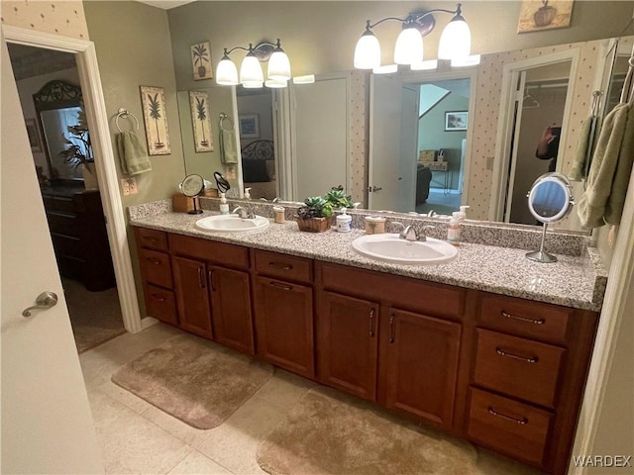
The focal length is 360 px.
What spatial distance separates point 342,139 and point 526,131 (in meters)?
1.02

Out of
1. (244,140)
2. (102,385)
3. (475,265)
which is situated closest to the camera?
(475,265)

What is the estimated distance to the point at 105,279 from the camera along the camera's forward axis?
3.59 metres

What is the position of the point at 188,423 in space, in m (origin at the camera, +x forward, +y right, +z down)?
(1.90, -0.67, 0.97)

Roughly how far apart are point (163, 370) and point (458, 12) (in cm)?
258

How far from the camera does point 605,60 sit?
59.6 inches

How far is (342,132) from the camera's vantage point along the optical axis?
7.57ft

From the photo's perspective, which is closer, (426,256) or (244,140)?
(426,256)

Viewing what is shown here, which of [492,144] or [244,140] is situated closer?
[492,144]

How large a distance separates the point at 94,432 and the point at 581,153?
7.41ft

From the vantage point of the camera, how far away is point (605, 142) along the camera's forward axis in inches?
46.7

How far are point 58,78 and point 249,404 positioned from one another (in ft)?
12.6

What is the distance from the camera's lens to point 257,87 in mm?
2525

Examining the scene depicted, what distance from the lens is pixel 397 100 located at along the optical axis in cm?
209

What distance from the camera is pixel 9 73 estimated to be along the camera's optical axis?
42.0 inches

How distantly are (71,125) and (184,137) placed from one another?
1.76 meters

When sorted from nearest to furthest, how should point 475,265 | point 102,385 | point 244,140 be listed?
point 475,265, point 102,385, point 244,140

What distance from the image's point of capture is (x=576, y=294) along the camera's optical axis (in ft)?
4.27

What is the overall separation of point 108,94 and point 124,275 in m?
1.26

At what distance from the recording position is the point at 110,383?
223 cm

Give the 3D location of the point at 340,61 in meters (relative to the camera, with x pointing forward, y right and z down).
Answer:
(2.17, 0.14, -1.05)

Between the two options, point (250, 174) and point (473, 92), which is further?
point (250, 174)

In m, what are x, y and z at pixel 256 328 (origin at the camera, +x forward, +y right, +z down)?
(2.20, -0.37, 0.55)
